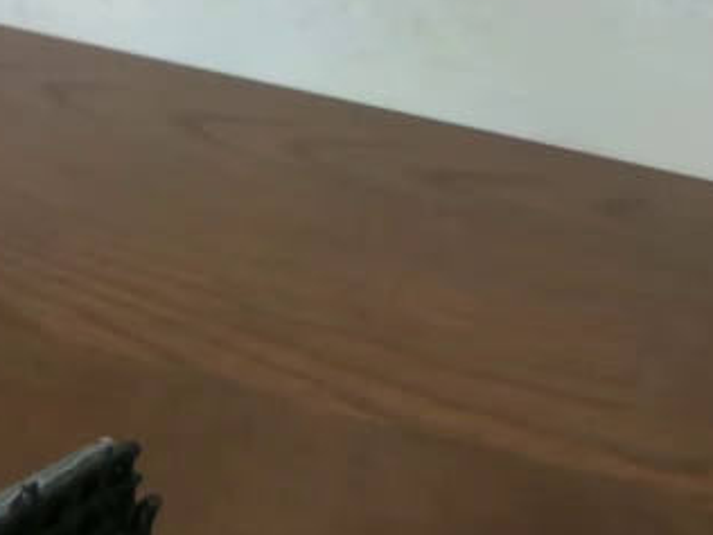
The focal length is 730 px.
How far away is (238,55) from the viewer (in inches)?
26.12

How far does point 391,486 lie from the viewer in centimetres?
30.2

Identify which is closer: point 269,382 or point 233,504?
point 233,504

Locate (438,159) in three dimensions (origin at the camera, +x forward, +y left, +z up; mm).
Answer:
(551, -63, 82)

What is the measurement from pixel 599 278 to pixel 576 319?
0.048 m

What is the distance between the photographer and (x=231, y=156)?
1.765 ft

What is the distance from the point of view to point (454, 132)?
593 millimetres

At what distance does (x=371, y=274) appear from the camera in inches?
16.69

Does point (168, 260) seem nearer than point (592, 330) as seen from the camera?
No

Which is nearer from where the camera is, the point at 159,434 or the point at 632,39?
the point at 159,434

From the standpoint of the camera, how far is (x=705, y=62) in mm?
528

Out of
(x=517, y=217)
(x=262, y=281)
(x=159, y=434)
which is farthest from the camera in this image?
(x=517, y=217)

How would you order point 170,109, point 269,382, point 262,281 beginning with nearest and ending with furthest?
point 269,382 < point 262,281 < point 170,109

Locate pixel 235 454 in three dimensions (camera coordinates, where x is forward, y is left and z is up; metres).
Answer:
(0.316, 0.048, -0.077)

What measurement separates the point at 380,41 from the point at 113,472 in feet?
1.835

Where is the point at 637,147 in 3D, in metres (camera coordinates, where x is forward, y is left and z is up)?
(0.583, -0.235, 0.100)

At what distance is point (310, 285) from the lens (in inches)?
16.30

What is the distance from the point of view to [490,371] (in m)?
0.358

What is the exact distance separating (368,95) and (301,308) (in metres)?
0.302

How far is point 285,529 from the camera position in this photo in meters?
0.287

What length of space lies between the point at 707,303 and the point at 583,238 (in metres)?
0.091

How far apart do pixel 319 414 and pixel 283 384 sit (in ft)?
0.082

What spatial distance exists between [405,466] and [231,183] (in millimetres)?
261
